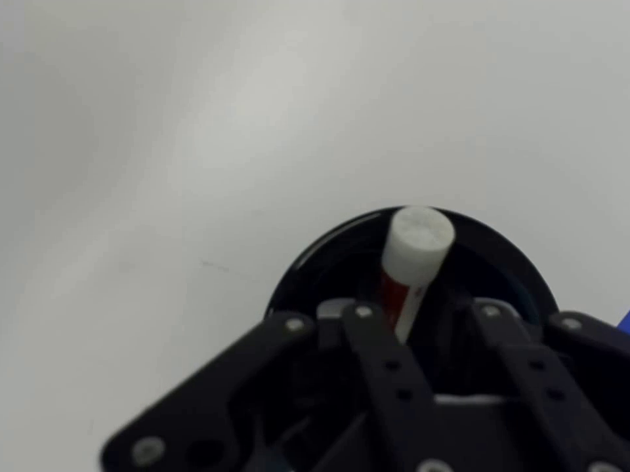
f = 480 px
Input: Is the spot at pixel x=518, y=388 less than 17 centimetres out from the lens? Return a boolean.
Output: True
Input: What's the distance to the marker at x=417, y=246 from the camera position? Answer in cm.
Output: 14.0
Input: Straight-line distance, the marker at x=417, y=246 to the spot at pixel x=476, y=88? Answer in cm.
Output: 14.9
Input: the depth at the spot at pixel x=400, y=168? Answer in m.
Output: 0.249
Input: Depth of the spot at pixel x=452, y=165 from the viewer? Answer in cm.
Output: 25.2
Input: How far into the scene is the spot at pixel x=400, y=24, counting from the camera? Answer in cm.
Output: 25.0
